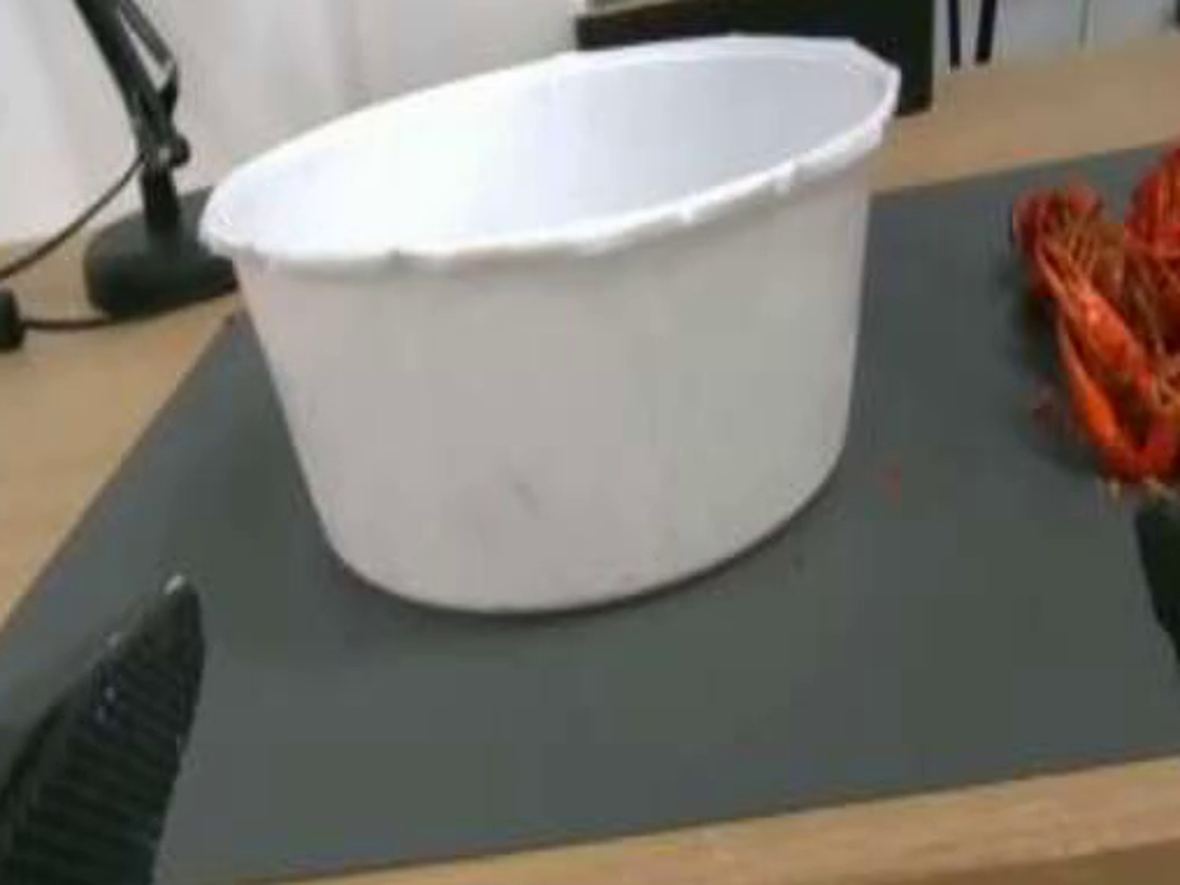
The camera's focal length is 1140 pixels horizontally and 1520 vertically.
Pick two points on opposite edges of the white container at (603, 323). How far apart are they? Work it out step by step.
Real size ≈ 17.3 cm
Edge pixels: (283, 403), (860, 259)
Size in pixels = sqrt((860 - 283)^2 + (403 - 259)^2) = 595 px
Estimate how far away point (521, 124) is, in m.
0.477
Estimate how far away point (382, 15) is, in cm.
84.0
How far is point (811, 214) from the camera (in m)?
0.309
